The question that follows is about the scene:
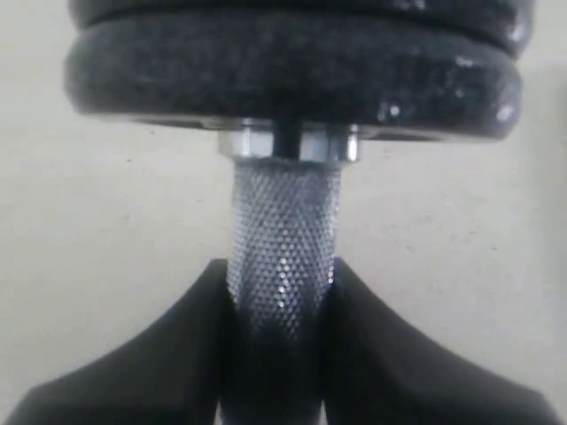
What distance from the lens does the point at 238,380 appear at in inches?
3.72

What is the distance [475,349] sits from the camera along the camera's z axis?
0.548 ft

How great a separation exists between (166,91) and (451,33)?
0.042 meters

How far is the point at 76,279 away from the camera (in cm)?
17.2

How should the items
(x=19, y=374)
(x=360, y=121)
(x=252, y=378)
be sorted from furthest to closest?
(x=19, y=374)
(x=252, y=378)
(x=360, y=121)

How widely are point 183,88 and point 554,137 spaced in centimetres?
20.0

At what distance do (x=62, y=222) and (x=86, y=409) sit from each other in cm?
14.6

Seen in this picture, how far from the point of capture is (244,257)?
0.301 ft

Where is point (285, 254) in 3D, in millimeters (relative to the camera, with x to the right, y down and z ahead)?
(1, 13, 88)

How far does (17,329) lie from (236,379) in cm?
11.3

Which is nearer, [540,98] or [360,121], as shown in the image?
[360,121]

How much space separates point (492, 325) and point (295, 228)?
0.122 metres

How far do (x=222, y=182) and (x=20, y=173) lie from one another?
86 mm

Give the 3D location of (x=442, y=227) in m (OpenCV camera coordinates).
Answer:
(0.068, 0.014, 0.185)

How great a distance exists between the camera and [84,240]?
0.179 meters

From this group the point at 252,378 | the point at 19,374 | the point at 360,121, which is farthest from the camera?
the point at 19,374

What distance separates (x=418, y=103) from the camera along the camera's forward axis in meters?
0.062

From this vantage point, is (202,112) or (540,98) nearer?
(202,112)

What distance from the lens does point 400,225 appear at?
185 mm

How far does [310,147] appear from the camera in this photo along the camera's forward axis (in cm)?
8.2

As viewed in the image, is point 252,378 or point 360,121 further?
point 252,378

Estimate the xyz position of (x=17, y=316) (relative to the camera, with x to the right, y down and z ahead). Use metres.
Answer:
(-0.100, 0.047, 0.166)

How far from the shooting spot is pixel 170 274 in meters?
0.175
